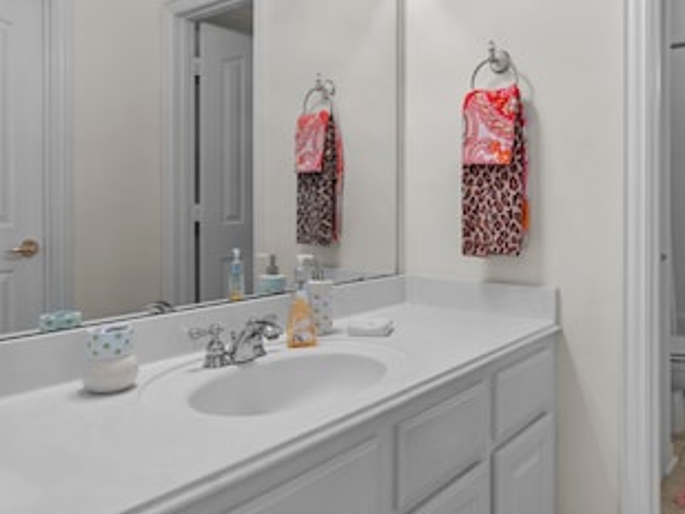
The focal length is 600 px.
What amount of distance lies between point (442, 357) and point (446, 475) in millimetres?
231

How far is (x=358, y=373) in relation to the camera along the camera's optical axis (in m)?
1.38

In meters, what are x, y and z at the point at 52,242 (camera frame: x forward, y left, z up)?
(1.23, 0.55, 0.04)

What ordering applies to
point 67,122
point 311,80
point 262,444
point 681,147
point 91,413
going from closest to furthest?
point 262,444
point 91,413
point 67,122
point 311,80
point 681,147

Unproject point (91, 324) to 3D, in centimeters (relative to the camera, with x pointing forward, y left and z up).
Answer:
(128, 49, -13)

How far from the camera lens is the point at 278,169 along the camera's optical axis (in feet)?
5.54

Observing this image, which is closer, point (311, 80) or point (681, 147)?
point (311, 80)

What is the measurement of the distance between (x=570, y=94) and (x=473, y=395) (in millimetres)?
874

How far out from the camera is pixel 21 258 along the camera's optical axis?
1195mm

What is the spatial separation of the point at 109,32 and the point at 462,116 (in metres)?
1.00

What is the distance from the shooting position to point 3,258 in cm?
117

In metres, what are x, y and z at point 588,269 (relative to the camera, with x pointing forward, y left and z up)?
(1.59, -0.68, -0.03)

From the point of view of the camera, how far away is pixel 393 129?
6.38 feet

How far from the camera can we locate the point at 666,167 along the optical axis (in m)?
1.85

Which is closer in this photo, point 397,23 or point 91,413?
point 91,413

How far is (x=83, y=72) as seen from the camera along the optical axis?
4.13 feet

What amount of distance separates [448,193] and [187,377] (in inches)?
39.6

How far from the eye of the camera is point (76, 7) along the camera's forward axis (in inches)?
48.5

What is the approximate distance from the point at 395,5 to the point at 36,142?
121 centimetres

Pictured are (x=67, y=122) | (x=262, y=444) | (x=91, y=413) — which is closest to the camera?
(x=262, y=444)

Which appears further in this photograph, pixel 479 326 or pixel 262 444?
pixel 479 326

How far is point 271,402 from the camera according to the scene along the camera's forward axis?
1362 millimetres

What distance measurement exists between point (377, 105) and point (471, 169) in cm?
40
